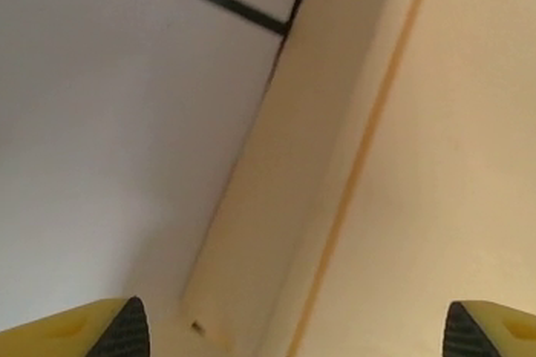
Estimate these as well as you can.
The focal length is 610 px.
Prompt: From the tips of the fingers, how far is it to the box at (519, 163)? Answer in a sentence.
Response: The gap from the gripper tips to the box at (519, 163) is around 0.077 m.

